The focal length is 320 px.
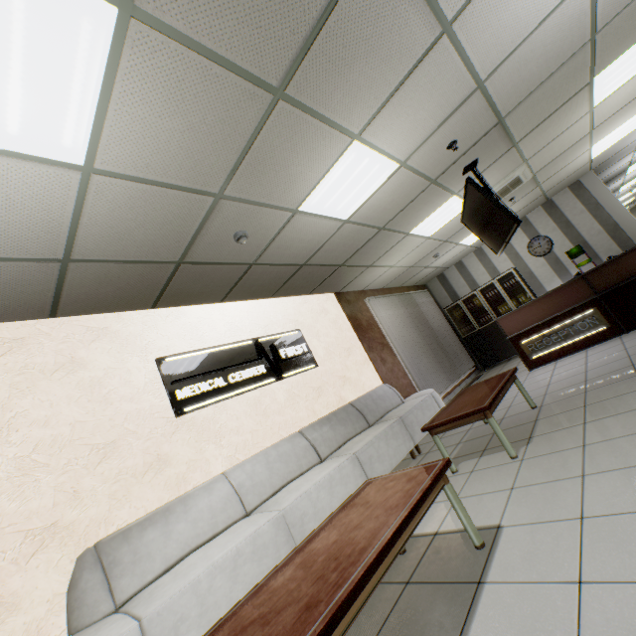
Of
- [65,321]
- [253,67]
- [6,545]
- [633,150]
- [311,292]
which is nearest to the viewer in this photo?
[253,67]

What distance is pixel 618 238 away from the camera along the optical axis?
7.71m

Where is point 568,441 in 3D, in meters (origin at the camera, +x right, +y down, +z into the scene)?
(2.19, 1.08, 2.78)

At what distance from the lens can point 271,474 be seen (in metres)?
3.68

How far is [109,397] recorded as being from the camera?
330cm

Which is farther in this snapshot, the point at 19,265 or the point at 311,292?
the point at 311,292

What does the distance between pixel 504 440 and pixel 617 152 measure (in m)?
8.69

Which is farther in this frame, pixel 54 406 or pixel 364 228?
pixel 364 228

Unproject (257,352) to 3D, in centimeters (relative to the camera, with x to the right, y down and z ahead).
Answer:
(-90, 51, 473)

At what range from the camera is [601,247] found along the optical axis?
792 centimetres

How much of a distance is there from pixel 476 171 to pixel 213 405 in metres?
4.91

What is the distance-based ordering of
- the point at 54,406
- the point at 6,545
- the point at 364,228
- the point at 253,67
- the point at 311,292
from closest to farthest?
the point at 253,67
the point at 6,545
the point at 54,406
the point at 364,228
the point at 311,292

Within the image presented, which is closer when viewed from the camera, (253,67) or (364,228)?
(253,67)

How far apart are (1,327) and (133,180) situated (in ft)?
6.88

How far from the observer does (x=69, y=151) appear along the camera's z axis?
1.98 m

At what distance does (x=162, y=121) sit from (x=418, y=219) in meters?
4.44

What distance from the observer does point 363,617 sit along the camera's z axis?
1.96 m

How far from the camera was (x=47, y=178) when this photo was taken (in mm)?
2057

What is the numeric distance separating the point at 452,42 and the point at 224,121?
1.99 metres

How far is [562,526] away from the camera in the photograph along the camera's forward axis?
1849 mm

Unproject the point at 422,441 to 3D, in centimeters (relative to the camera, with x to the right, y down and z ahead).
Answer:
(174, 205, 528)

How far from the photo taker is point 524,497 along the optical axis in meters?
2.32

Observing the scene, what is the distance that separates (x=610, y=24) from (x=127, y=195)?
5038mm
